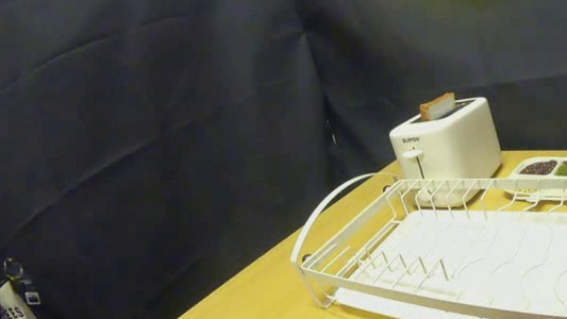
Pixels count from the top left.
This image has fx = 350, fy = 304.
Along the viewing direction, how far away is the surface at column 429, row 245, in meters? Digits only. 0.421
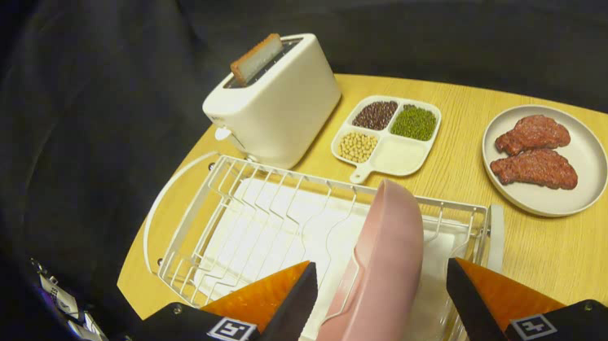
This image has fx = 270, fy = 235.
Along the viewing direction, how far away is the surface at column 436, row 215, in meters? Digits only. 0.285
